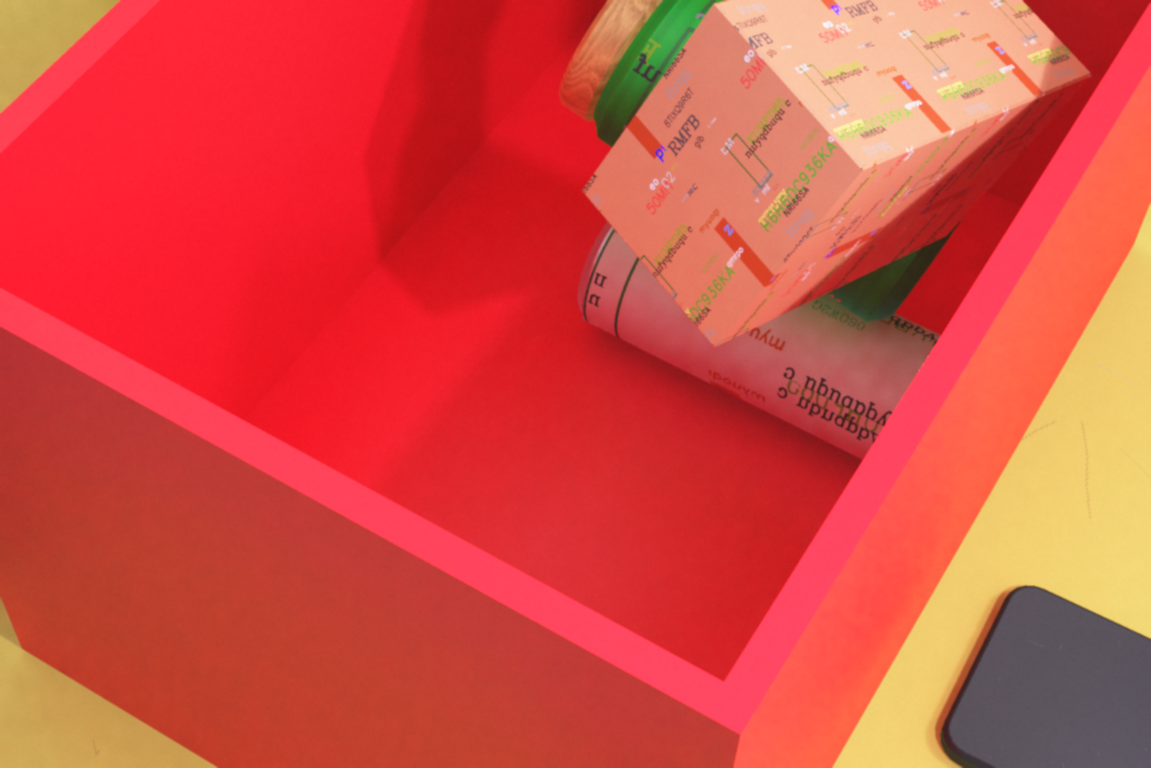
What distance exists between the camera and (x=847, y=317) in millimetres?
730

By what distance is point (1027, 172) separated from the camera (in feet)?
2.677

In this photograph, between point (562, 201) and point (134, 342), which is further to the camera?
point (562, 201)

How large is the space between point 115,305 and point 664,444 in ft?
0.723

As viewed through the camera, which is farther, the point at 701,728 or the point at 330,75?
the point at 330,75

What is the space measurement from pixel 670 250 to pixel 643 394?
19.4 cm

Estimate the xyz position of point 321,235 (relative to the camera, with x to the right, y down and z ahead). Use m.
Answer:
(-0.093, -0.055, 0.746)

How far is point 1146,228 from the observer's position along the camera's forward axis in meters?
0.831

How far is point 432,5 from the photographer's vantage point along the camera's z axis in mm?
742

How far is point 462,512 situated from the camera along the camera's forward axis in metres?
0.740

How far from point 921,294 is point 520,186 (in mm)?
168

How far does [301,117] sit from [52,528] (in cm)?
17.2

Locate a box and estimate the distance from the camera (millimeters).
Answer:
[823, 144], 537 millimeters

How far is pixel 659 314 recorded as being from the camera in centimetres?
74.5

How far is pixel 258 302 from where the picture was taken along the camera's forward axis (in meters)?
0.725

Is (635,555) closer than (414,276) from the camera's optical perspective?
Yes

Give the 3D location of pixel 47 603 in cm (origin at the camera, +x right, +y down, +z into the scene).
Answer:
(-17.0, 7.1, 65.5)

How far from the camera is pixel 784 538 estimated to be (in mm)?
737
